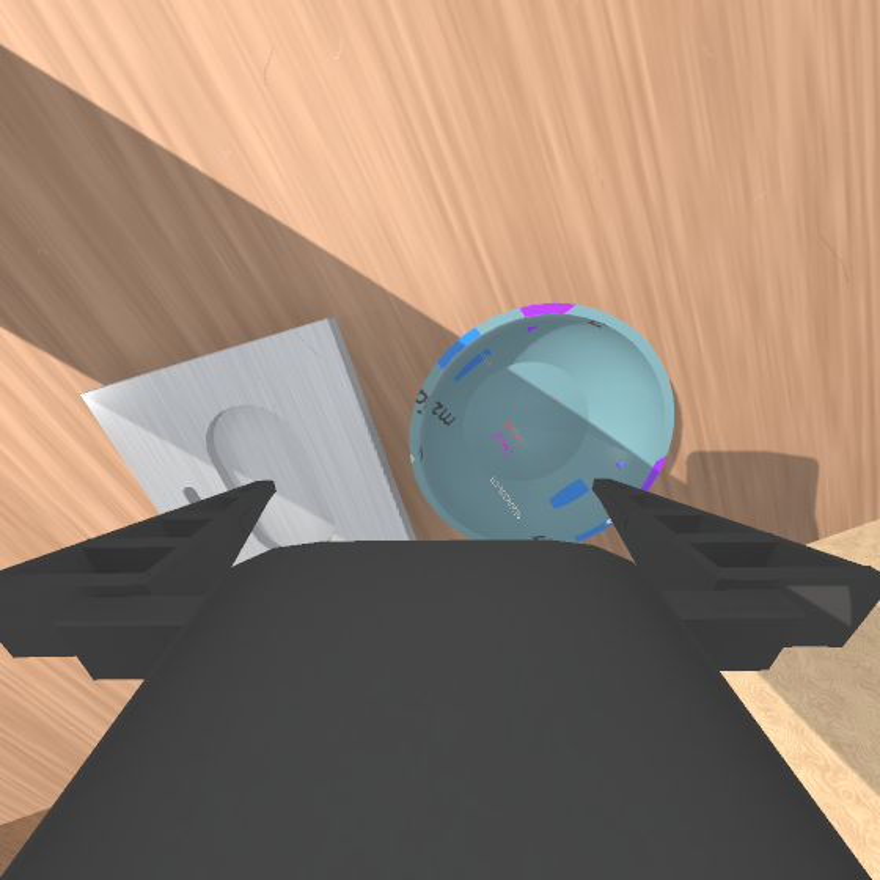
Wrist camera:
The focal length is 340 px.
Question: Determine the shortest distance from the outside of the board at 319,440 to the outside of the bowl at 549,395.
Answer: 2 cm

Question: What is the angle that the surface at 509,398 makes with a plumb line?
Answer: 90°

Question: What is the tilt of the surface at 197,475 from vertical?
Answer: 90°

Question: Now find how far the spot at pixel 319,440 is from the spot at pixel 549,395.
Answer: 10 cm

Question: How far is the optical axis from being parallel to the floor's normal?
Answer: 21°

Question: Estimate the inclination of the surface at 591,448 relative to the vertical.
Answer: 53°

